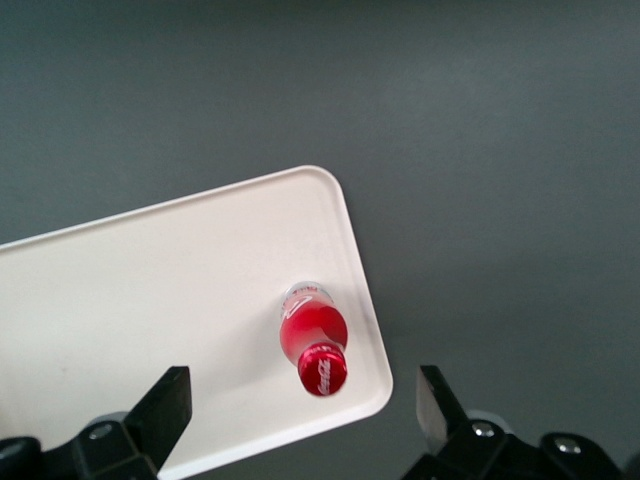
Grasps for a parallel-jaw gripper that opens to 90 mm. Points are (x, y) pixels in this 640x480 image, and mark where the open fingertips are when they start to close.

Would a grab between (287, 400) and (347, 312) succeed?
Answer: Yes

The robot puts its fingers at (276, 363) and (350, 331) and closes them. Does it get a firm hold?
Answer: Yes

